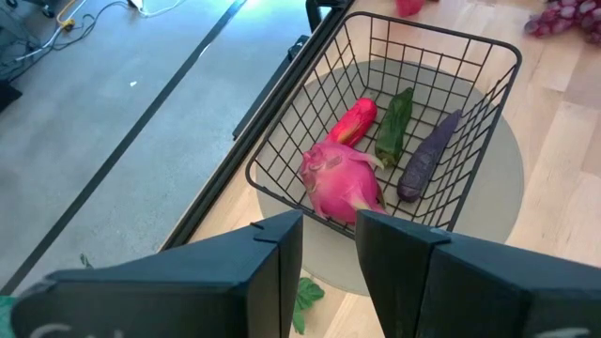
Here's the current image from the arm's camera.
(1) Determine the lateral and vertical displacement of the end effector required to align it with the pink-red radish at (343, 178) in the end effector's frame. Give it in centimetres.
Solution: right: 3.6 centimetres and down: 7.3 centimetres
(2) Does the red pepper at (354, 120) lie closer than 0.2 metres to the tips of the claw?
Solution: no
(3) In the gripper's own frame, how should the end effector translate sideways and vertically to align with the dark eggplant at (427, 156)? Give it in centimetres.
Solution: right: 15.5 centimetres and down: 6.4 centimetres
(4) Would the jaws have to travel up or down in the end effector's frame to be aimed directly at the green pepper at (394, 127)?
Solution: down
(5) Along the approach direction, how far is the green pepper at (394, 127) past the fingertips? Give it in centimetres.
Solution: ~33.3 centimetres
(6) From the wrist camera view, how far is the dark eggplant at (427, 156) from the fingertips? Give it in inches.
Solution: ~13.3 inches
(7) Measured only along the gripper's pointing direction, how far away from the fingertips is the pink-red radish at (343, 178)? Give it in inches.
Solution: ~9.2 inches
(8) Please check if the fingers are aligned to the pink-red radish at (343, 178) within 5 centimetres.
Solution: no
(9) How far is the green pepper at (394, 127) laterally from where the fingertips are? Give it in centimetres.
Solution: right: 11.9 centimetres
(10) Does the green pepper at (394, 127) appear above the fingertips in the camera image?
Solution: yes
